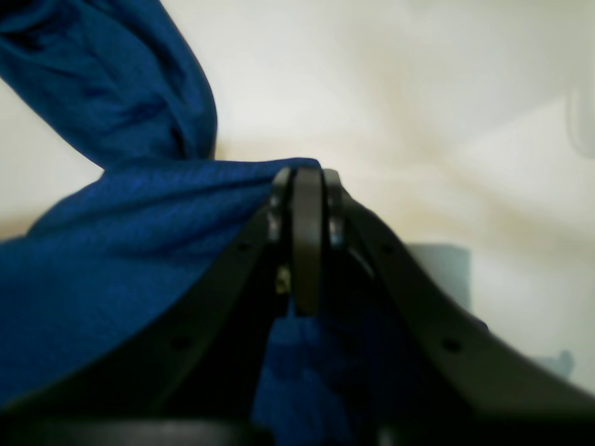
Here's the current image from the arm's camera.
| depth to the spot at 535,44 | 16.6cm |
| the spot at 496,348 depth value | 5.6cm |
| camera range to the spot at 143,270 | 14.8cm |
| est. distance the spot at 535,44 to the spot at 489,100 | 3.5cm |
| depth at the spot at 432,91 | 17.7cm |
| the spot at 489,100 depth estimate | 17.2cm |
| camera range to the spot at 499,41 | 17.0cm |
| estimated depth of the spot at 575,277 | 16.6cm |
